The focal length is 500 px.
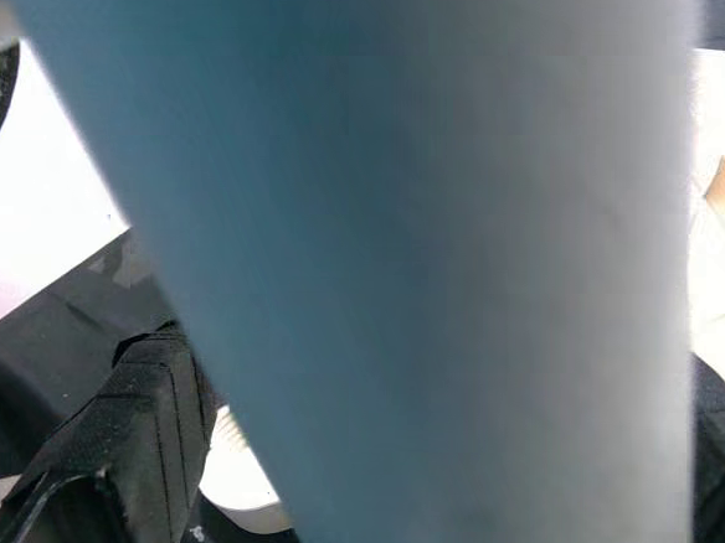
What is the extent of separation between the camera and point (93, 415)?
0.066m

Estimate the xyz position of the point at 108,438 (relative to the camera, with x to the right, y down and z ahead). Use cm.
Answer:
(-3.1, 2.1, 6.2)

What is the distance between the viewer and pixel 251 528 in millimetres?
245

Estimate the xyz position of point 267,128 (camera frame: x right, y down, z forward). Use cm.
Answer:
(-1.0, -1.4, 5.1)

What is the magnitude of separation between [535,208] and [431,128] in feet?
0.044

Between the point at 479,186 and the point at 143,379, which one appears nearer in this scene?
the point at 479,186

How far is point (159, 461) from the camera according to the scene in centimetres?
6.8

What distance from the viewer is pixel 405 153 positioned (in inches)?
1.94

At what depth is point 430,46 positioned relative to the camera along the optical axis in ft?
0.154

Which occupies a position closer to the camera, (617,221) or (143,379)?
(617,221)

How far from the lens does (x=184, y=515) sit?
74 millimetres

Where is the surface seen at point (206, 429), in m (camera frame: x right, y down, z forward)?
(-0.025, 0.025, 0.082)

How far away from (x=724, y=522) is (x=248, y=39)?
0.077 m

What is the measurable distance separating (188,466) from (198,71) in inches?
2.21

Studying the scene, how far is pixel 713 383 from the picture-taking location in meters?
0.065

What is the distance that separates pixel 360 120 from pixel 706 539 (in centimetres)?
6.4

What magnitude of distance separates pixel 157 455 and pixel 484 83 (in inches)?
2.38

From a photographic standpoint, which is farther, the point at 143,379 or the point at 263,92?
the point at 143,379

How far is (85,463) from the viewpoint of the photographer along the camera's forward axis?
0.194 ft

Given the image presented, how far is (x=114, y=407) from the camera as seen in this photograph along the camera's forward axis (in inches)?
2.63
